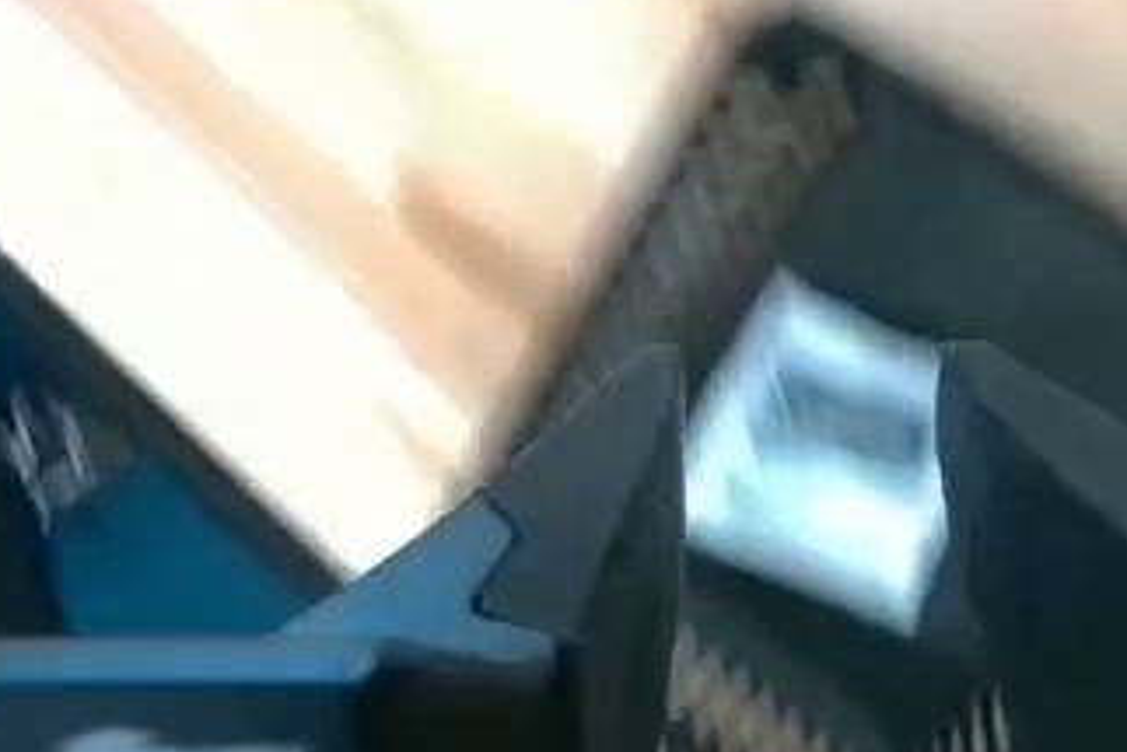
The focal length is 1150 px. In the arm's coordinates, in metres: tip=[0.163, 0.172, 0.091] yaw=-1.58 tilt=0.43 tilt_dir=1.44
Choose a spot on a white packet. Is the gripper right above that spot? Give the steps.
White packet: pixel (820, 445)
Going straight down, the gripper lands at: (1031, 164)
Gap right in the picture ≈ -0.034 m
Gap up in the picture ≈ -0.058 m
Picture right, in the arm's axes = (cos(yaw), sin(yaw)) = (cos(-1.58), sin(-1.58)) = (-0.009, -1.000)
Picture up, in the arm's axes = (-sin(yaw), cos(yaw)) = (1.000, -0.009)
Move = gap right × picture right + gap up × picture up = -0.034 × (-0.009, -1.000) + (-0.058) × (1.000, -0.009) = (-0.058, 0.035) m
Target = tip + move = (0.163, 0.172) + (-0.058, 0.035) = (0.105, 0.207) m
Distance to move = √((-0.058)² + 0.035²) = 0.068 m
Lined up (within 0.02 m)? 0.068 ≥ 0.02, so no
